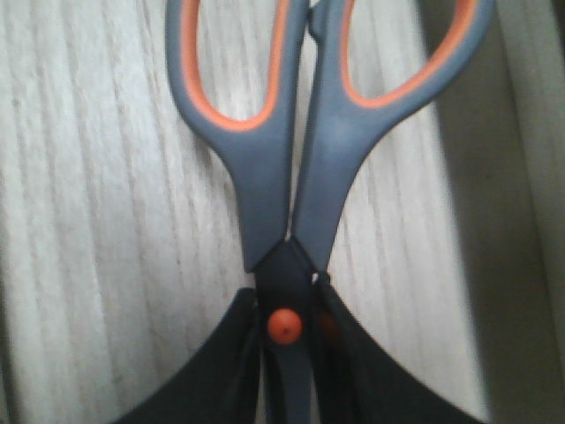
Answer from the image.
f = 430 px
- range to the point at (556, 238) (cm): 19.2
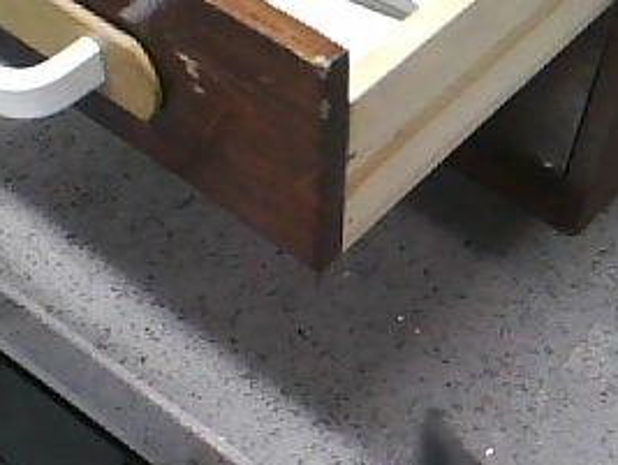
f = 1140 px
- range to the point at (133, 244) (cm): 45.6
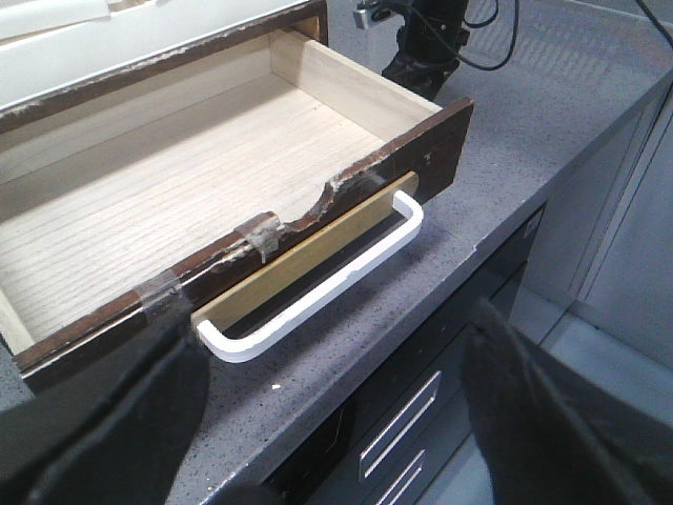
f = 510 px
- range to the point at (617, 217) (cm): 111.0
